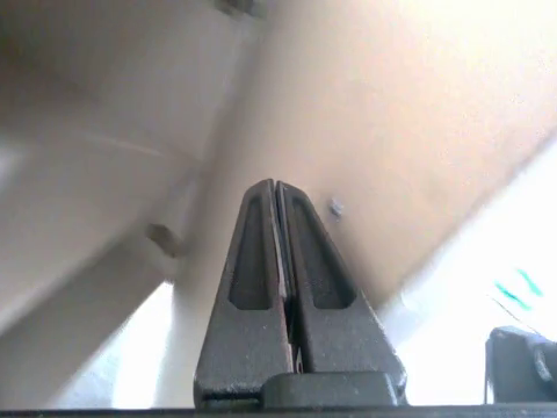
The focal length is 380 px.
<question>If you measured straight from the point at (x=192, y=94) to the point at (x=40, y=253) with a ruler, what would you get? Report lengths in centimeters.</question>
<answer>27.2 cm</answer>
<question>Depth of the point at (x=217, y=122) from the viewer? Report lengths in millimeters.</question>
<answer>483 mm</answer>
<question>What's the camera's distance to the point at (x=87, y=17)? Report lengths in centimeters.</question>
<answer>49.4 cm</answer>
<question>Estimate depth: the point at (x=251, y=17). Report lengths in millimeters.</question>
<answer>401 mm</answer>
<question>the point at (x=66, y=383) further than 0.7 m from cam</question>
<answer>Nope</answer>
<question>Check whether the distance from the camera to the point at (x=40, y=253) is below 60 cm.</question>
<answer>Yep</answer>
